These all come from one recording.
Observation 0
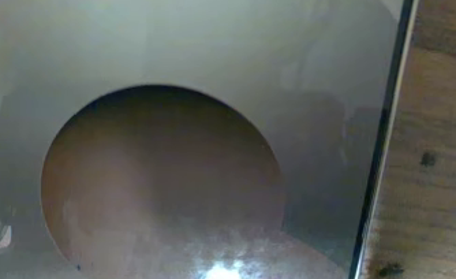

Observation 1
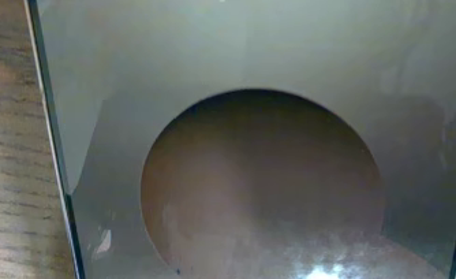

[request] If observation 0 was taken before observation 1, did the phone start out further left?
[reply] yes
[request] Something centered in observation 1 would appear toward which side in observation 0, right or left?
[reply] left
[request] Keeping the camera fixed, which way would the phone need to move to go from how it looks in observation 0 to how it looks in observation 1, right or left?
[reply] right
